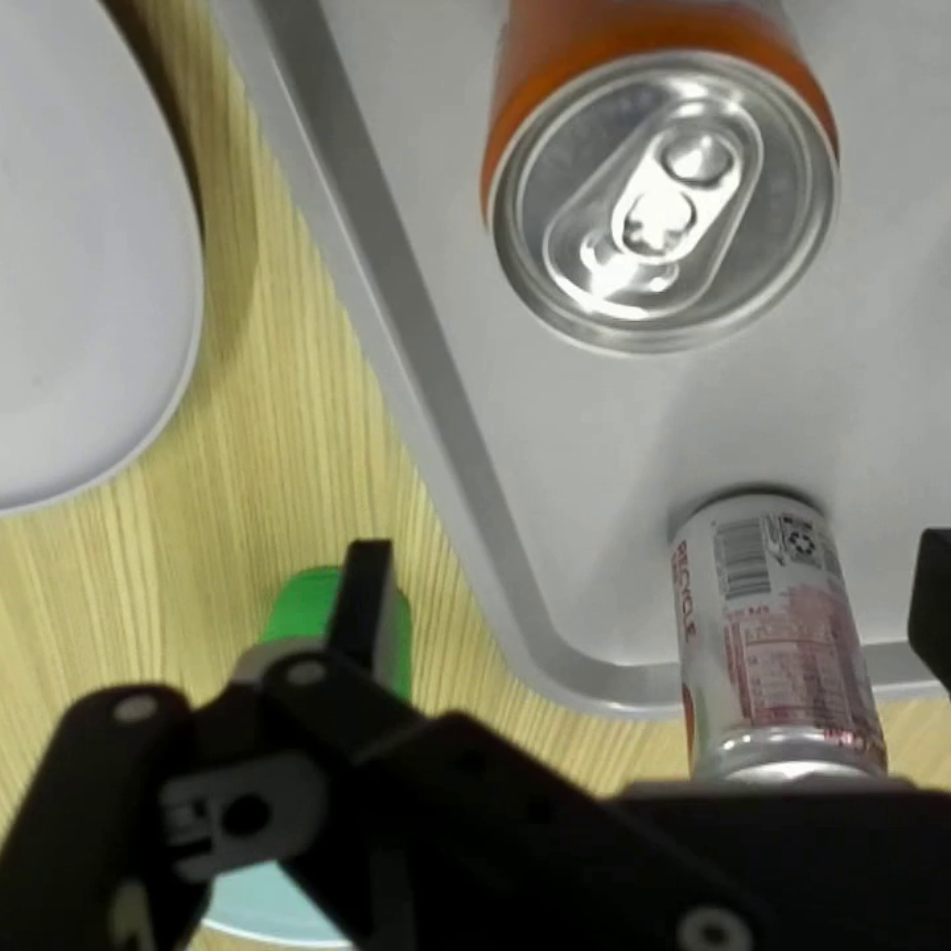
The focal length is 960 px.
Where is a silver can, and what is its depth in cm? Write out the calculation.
Location: (782, 634)
Opposite edges: (680, 649), (857, 632)
Size in pixels = √((857 - 680)² + (649 - 632)²) = 178 px
Physical size ≈ 5.4 cm
Depth = focal length × physical size / size in pixels = 960 × 5.4 / 178 = 29.1 cm
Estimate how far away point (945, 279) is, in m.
0.272
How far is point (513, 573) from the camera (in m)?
0.364
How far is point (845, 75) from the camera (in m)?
0.234
